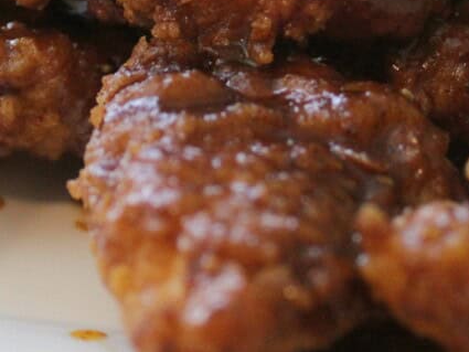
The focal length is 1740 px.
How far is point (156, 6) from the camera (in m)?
0.357
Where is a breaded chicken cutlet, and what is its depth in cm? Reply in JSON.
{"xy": [244, 203], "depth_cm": 31.1}
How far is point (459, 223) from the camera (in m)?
0.305
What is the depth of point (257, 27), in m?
0.349
